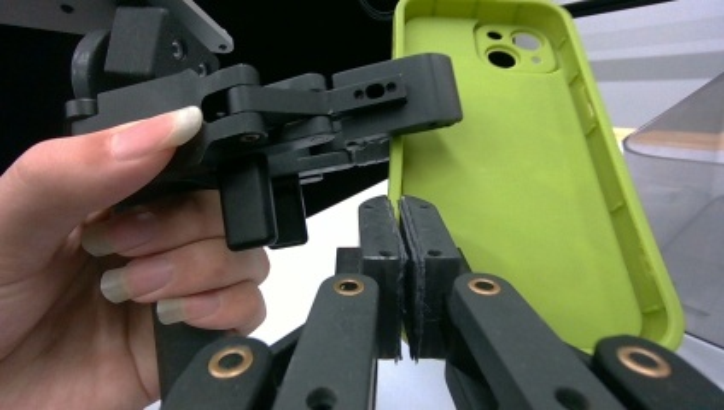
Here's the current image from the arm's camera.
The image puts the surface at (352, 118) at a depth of 136 millimetres.
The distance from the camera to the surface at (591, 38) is 1288 millimetres.
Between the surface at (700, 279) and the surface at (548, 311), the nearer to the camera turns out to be the surface at (548, 311).
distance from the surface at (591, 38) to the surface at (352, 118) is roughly 1515 millimetres
